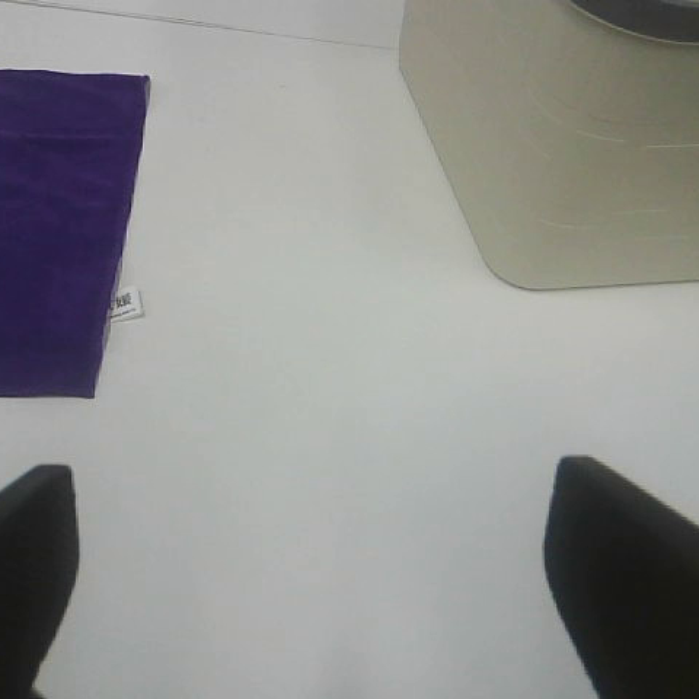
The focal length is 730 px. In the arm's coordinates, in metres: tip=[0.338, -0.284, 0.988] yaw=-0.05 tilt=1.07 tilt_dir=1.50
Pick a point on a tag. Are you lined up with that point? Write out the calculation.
Tag: pixel (127, 305)
Spot straight below the gripper: below the image
Error right in the image ~ -0.095 m
Error up in the image ~ 0.249 m
Image right, in the arm's axes = (cos(yaw), sin(yaw)) = (cos(-0.05), sin(-0.05)) = (0.999, -0.050)
Image up, in the arm's axes = (-sin(yaw), cos(yaw)) = (0.050, 0.999)
Move = error right * image right + error up * image up = -0.095 * (0.999, -0.050) + 0.249 * (0.050, 0.999) = (-0.082, 0.254) m
Goal = tip + move = (0.338, -0.284) + (-0.082, 0.254) = (0.256, -0.030) m
Distance to move = sqrt((-0.082)**2 + 0.254**2) = 0.267 m
Lined up (within 0.02 m)? 0.267 >= 0.02, so no
